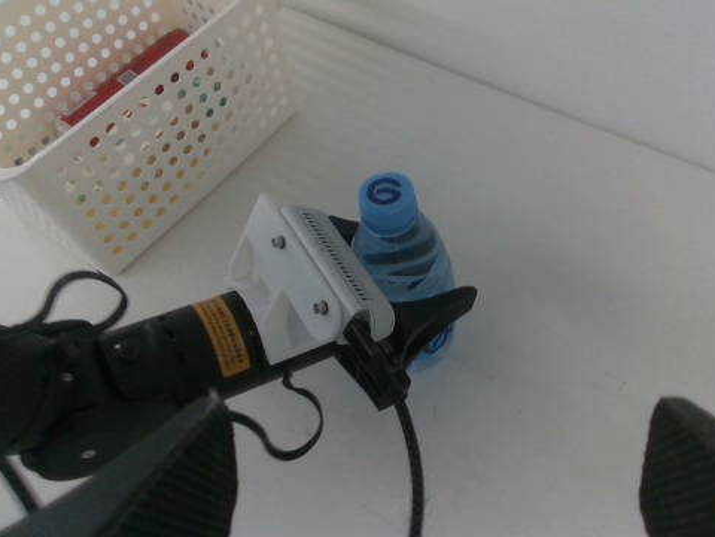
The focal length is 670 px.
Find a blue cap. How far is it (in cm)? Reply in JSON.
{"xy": [388, 191], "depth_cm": 35.5}
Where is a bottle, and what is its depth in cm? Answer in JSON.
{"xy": [396, 240], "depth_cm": 36.9}
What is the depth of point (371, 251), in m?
0.378
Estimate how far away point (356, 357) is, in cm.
33.5
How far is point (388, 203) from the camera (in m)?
0.358
